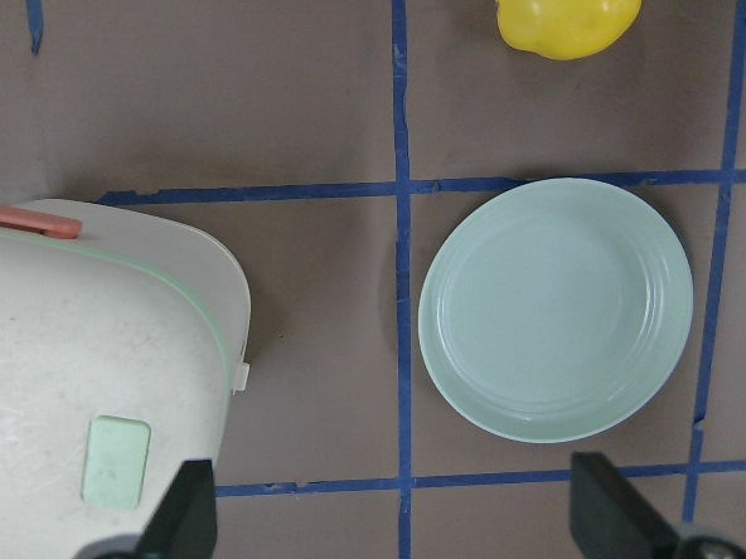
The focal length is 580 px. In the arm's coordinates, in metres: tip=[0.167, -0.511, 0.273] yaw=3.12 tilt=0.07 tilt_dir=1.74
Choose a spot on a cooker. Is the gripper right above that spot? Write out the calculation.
Cooker: pixel (64, 344)
Where the gripper would land: (357, 275)
Offset right in the image: about -0.130 m
Offset up in the image: about 0.009 m (measured parallel to the ground, though from here the point appears below the landing spot)
Image right, in the arm's axes = (cos(yaw), sin(yaw)) = (cos(3.12), sin(3.12)) = (-1.000, 0.022)
Image up, in the arm's axes = (-sin(yaw), cos(yaw)) = (-0.022, -1.000)
Move = offset right * image right + offset up * image up = -0.130 * (-1.000, 0.022) + 0.009 * (-0.022, -1.000) = (0.130, -0.012) m
Goal = tip + move = (0.167, -0.511) + (0.130, -0.012) = (0.297, -0.523) m
Length of the move = sqrt(0.130^2 + (-0.012)^2) = 0.131 m
Lined up (within 0.02 m)? 0.131 >= 0.02, so no
